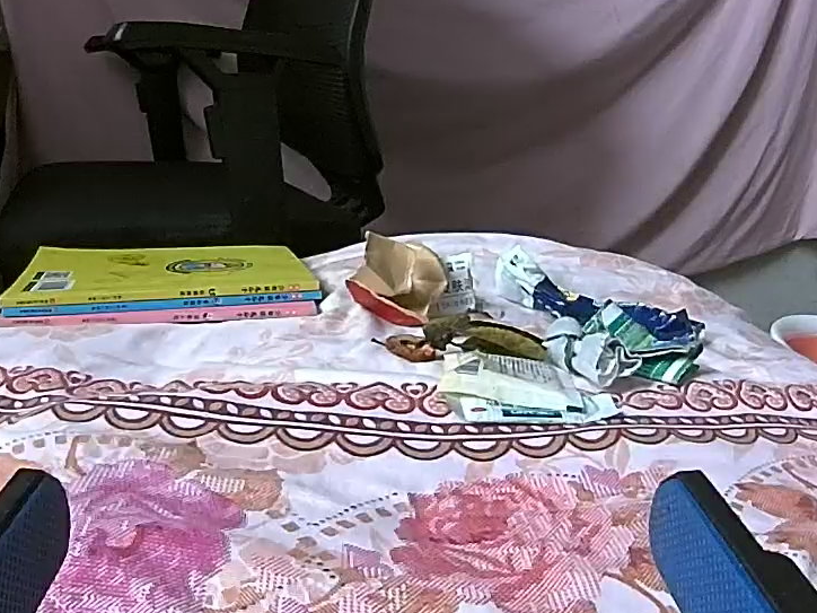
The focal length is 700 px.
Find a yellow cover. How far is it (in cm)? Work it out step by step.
Location: (169, 273)
Edge pixels: (18, 279), (305, 267)
Apparent span = √((305 − 18)² + (279 − 267)²) = 287 px
Physical span ≈ 20.1 cm
Distance = focal length × physical span ÷ apparent span = 700 × 20.1 ÷ 287 = 49.0 cm
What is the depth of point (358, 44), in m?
0.750
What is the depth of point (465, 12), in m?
1.166
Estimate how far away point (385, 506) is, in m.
0.240
